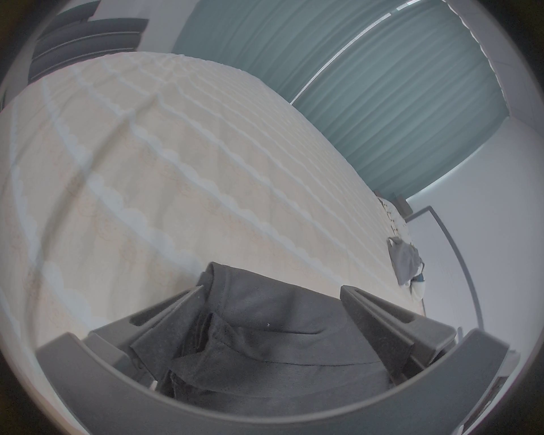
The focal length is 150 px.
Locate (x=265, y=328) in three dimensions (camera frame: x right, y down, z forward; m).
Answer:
(-0.005, 0.095, 0.108)

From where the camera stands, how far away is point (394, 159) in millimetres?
1219

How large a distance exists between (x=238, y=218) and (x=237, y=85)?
0.549m

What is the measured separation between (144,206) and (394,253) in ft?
2.573

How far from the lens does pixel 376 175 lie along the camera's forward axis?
140.9 centimetres

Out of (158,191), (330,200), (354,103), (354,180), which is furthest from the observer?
(354,103)

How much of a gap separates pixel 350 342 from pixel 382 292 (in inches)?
9.52

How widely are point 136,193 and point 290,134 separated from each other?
44.4 centimetres

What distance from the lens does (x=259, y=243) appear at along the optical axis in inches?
6.22

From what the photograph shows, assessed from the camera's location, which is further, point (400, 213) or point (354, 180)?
point (400, 213)

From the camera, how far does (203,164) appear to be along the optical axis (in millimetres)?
161

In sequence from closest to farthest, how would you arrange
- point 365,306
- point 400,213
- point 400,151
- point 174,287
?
point 365,306 < point 174,287 < point 400,151 < point 400,213

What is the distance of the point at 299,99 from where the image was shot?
1145 millimetres

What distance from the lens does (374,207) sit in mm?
776

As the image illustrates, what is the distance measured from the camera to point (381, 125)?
106.1cm

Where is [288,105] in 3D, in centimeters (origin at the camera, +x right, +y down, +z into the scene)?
(10.4, -69.0, 76.4)

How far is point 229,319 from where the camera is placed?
9.7 centimetres

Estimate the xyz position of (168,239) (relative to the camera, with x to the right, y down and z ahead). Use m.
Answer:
(-0.083, 0.017, 0.103)

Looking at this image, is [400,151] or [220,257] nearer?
[220,257]

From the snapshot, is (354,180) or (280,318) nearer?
(280,318)

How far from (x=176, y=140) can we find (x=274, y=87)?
1.505 m

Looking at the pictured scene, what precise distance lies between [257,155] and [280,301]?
0.732ft

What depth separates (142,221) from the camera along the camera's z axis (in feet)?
0.311
